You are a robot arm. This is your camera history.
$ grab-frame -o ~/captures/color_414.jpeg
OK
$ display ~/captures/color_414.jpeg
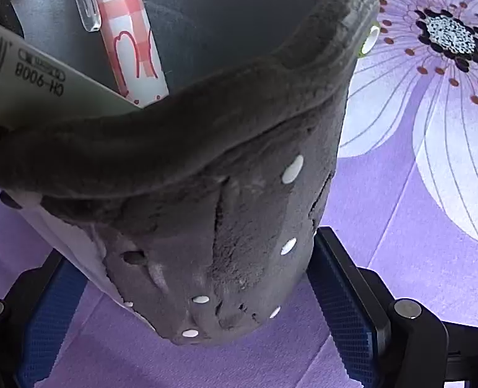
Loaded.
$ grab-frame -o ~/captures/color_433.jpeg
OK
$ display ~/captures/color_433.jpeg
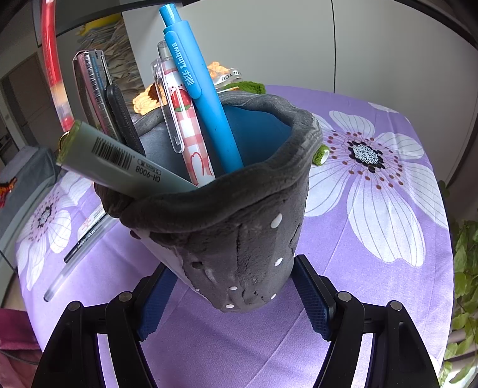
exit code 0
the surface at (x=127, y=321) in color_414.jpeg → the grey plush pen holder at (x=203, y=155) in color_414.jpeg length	0.10 meters
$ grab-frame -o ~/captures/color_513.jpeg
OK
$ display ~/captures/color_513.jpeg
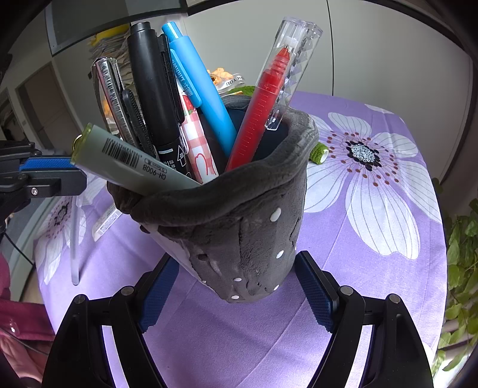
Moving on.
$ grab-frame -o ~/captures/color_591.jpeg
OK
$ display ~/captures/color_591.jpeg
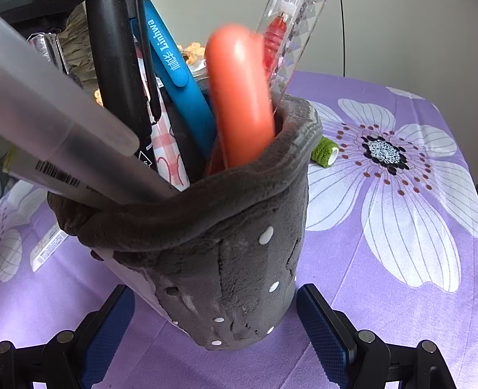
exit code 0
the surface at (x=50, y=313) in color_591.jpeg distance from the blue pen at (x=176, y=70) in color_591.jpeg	0.17 meters
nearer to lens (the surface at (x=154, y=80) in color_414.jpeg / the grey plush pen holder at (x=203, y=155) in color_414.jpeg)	The grey plush pen holder at (x=203, y=155) in color_414.jpeg
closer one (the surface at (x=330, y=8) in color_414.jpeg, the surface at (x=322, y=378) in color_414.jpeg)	The surface at (x=330, y=8) in color_414.jpeg
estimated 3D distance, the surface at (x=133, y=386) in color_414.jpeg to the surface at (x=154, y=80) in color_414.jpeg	0.09 meters
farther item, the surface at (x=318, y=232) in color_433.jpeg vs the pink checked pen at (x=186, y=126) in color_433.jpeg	The surface at (x=318, y=232) in color_433.jpeg
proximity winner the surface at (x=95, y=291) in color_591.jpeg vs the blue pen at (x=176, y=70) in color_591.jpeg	The blue pen at (x=176, y=70) in color_591.jpeg
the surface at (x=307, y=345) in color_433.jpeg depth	0.08 meters
